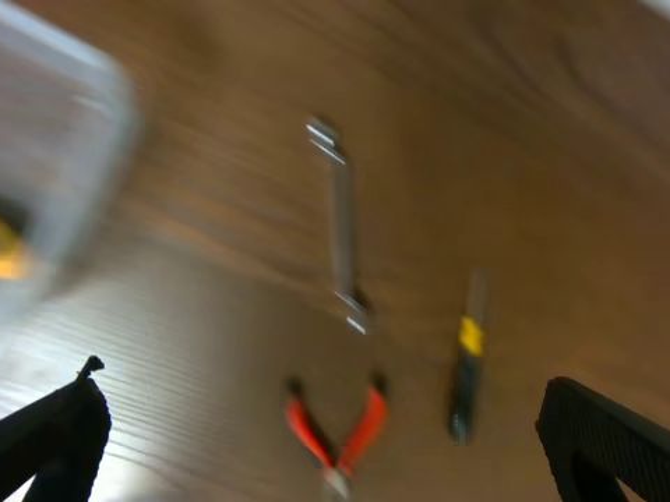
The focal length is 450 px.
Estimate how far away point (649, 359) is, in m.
0.416
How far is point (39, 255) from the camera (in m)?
0.328
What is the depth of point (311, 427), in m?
0.371
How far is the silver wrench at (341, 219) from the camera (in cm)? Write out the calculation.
True span ≈ 16.8 cm
Edges: (325, 123), (360, 330)
Apparent span = sqrt((360 - 325)^2 + (330 - 123)^2) = 210 px
Distance = focal length * true span / apparent span = 450 * 16.8 / 210 = 36.0 cm
